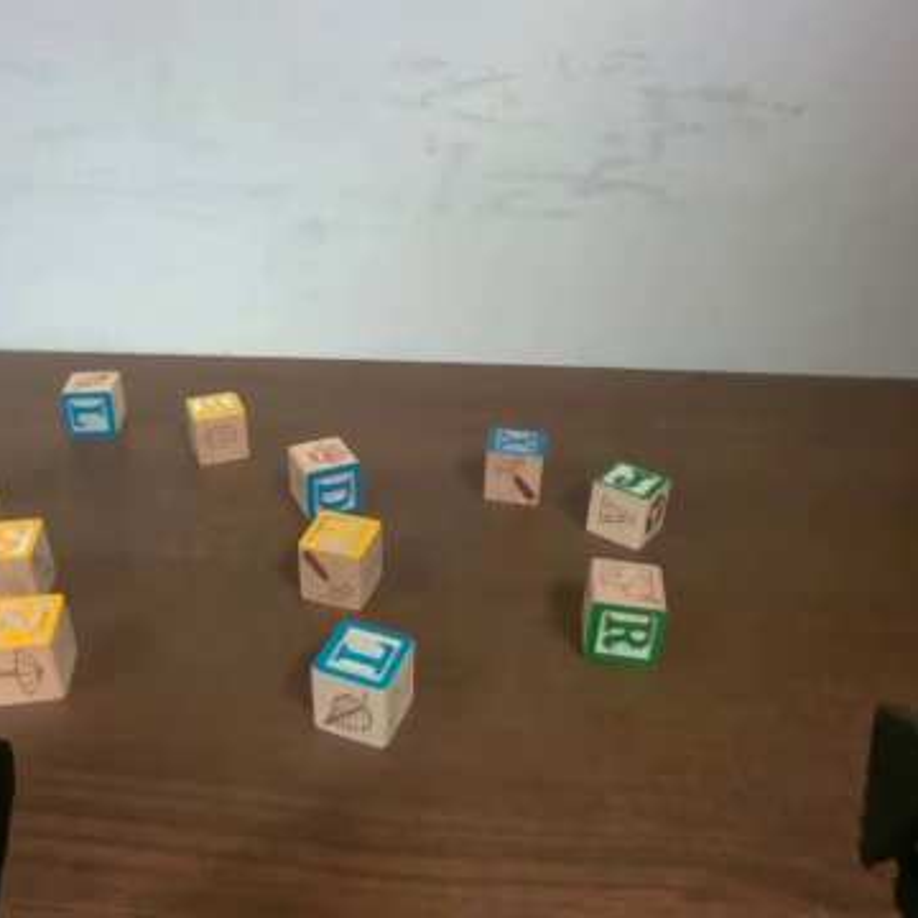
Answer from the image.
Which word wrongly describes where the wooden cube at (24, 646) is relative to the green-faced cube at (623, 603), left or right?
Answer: Right.
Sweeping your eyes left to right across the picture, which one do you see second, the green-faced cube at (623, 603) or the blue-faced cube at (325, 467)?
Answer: The green-faced cube.
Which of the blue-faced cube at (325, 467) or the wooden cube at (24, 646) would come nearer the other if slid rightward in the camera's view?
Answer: The wooden cube.
